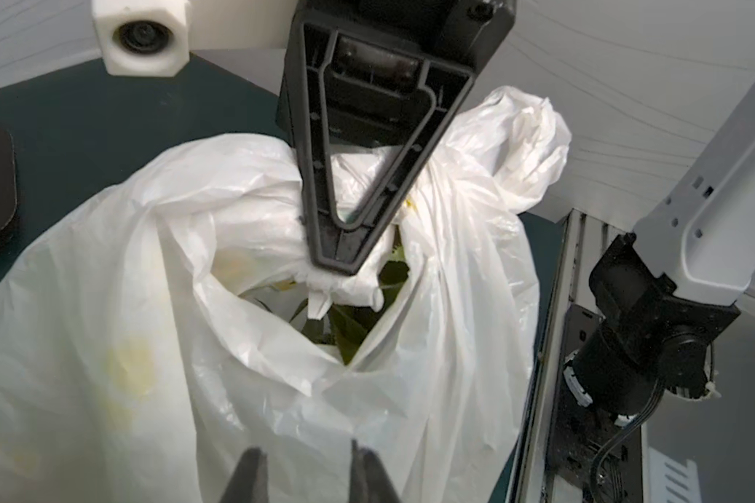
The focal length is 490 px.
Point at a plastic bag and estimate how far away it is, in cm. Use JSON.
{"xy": [110, 384], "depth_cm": 13.6}
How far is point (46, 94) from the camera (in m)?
0.640
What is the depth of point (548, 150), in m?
0.177
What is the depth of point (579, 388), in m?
0.428
